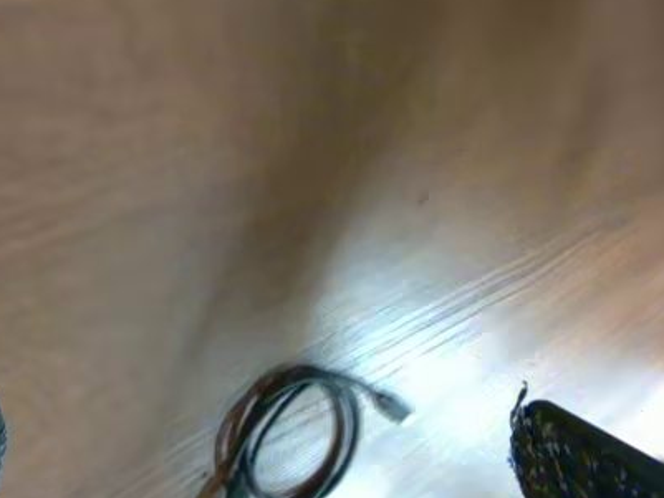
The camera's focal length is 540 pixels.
Prompt: Based on this photo, what's the distance between the surface at <295, 78> and the surface at <295, 383>?
Response: approximately 17.9 centimetres

Prompt: Based on this photo, what's the distance between the surface at <148, 325> and the surface at <158, 166>?
Response: approximately 8.2 centimetres

Prompt: Based on this photo, what's the distance between the surface at <389, 103> and the surface at <232, 313>?
Response: approximately 16.9 centimetres

